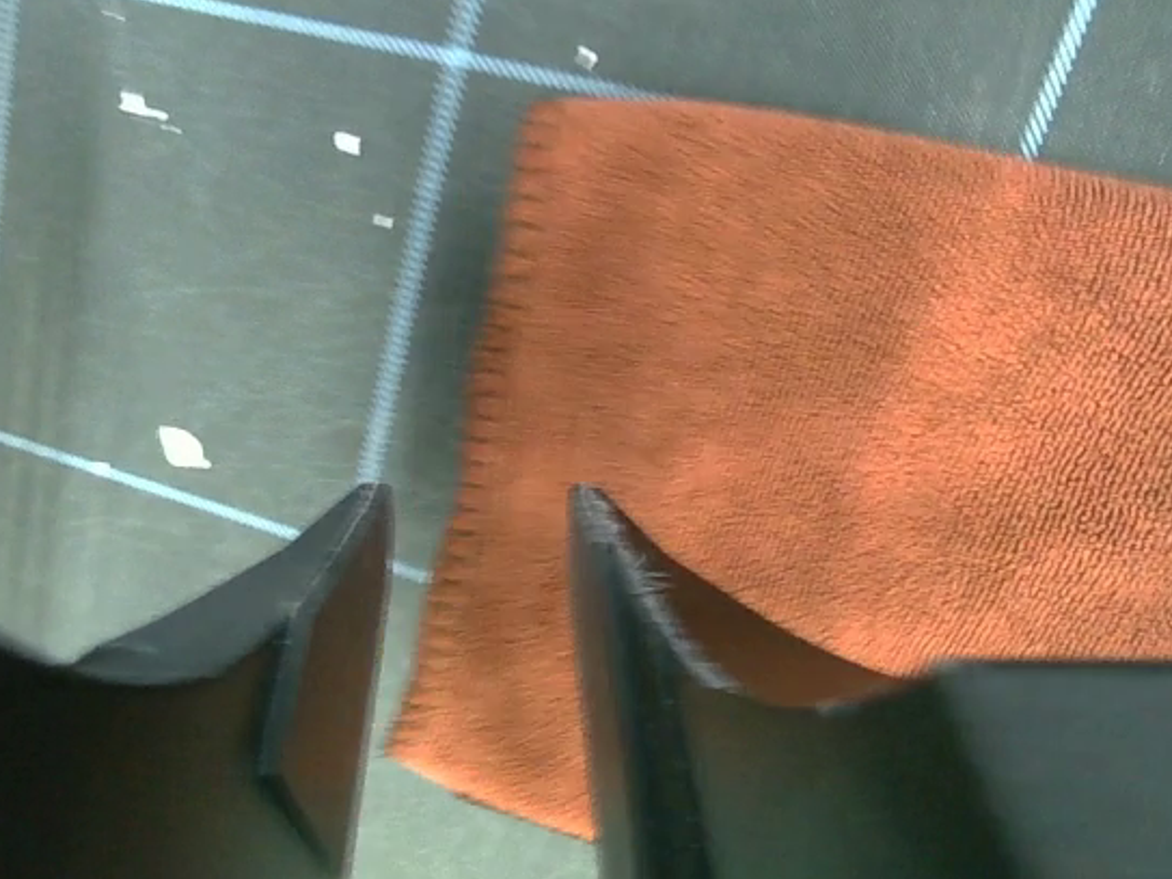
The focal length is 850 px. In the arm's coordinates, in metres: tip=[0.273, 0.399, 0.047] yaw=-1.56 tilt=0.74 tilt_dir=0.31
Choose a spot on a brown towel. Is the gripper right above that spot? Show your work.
Brown towel: at (864, 363)
Going straight down, the gripper lands at: (510, 478)
Gap right in the image ≈ 0.065 m
Gap up in the image ≈ 0.026 m
Image right, in the arm's axes = (cos(yaw), sin(yaw)) = (cos(-1.56), sin(-1.56)) = (0.011, -1.000)
Image up, in the arm's axes = (-sin(yaw), cos(yaw)) = (1.000, 0.011)
Move = gap right · image right + gap up · image up = 0.065 · (0.011, -1.000) + 0.026 · (1.000, 0.011) = (0.027, -0.065) m
Target = tip + move = (0.273, 0.399) + (0.027, -0.065) = (0.300, 0.334) m
Length of the move = √(0.027² + (-0.065)²) = 0.070 m
Lined up (within 0.02 m)? 0.070 ≥ 0.02, so no
